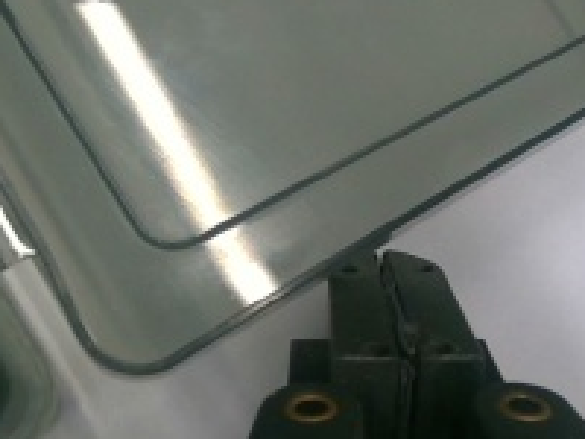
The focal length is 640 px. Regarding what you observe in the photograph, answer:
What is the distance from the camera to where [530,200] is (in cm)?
13.1

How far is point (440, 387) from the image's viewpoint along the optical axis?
7.6 centimetres

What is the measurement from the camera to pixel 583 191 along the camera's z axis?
133 millimetres

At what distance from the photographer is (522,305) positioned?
10.4cm

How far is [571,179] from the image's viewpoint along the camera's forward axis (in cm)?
13.4

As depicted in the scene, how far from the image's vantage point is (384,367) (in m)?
0.077
